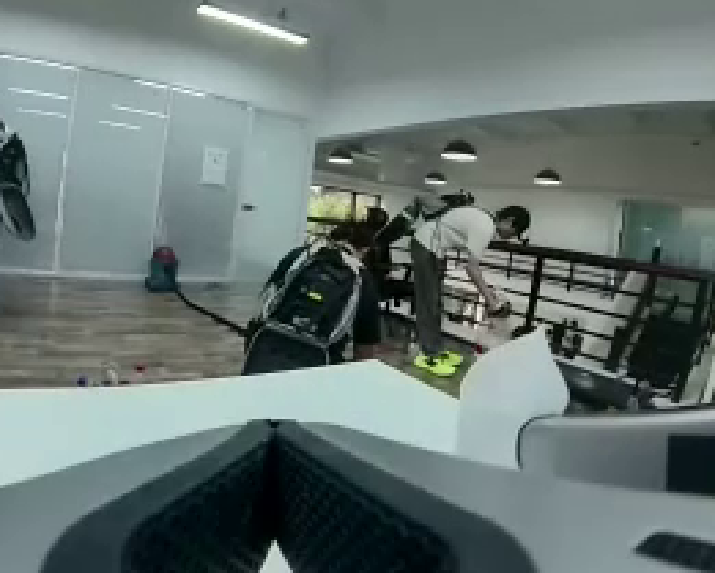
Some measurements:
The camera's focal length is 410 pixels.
[request] Guess how far the point at x=91, y=313 is from the lens. Round it.
[reply] 9 feet
[request] What is the distance between the camera and the point at x=110, y=187? Round it.
[reply] 13 feet
[request] How much distance separates the camera from the point at x=453, y=58? Round it.
[reply] 12 feet
[request] Let me know the depth of the point at x=182, y=157. Round it.
[reply] 14 feet
[request] the depth at the point at x=45, y=100? Round it.
[reply] 11 feet
[request] Can you measure the point at x=182, y=157 to the point at x=494, y=80? Round it.
[reply] 11 feet
